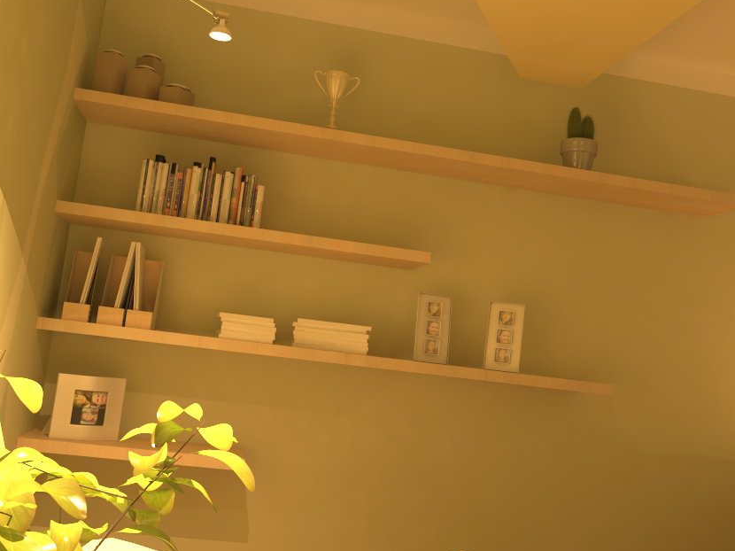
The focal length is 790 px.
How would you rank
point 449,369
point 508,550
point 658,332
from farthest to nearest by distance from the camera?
point 658,332
point 508,550
point 449,369

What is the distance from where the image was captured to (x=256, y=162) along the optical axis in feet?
10.1

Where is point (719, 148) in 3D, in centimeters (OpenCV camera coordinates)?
(155, -56, 350)

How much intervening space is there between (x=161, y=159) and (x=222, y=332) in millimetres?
670

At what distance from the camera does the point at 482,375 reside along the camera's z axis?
9.48ft

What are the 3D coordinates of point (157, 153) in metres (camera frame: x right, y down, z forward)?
(-0.82, -0.47, 3.01)

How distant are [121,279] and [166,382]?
47 centimetres

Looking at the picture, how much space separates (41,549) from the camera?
0.67 metres

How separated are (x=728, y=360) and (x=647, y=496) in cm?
68

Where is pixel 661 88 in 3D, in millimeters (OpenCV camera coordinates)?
(1283, -820, 3465)

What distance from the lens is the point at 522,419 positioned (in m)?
3.23

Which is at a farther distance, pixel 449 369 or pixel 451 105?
pixel 451 105

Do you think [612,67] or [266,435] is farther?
[612,67]

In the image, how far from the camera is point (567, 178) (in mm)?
3037

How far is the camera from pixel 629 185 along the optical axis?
3.07 m

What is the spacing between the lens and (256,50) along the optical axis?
123 inches

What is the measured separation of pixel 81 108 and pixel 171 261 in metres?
0.65

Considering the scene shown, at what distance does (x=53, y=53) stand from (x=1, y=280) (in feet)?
2.35

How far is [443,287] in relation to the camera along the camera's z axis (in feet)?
10.5

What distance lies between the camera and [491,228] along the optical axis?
10.7 ft

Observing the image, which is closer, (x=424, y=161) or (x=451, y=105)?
(x=424, y=161)

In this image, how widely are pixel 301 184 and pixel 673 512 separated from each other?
80.5 inches

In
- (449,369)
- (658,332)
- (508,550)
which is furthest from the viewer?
(658,332)
